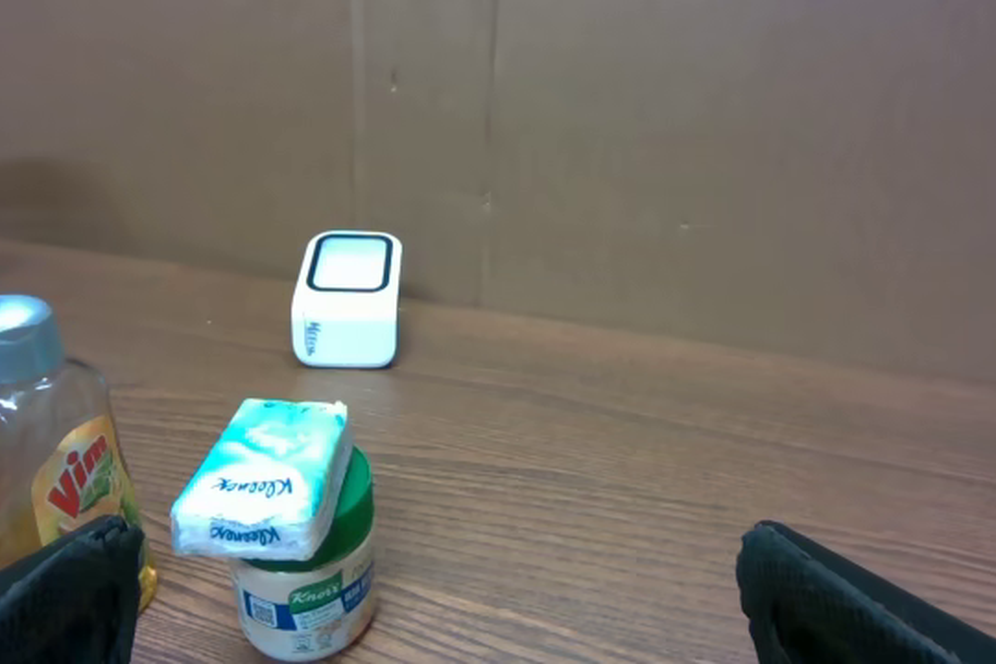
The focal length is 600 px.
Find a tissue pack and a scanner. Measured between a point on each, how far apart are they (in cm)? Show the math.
Tissue pack: pixel (268, 474), depth ≈ 22.2 cm
Scanner: pixel (351, 297), depth ≈ 51.1 cm
Offset across the image ≈ 8.3 cm
Depth offset = 51.1 - 22.2 = 28.9 cm
Total distance = √(offset across the image² + depth offset²) = √(8.3² + 28.9²) = 30.1 cm
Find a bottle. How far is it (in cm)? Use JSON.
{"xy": [35, 452], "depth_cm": 23.5}
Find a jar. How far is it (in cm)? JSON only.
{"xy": [308, 589], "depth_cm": 24.8}
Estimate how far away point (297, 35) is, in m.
0.605
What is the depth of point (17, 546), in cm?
24.6
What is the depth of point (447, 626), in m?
0.293
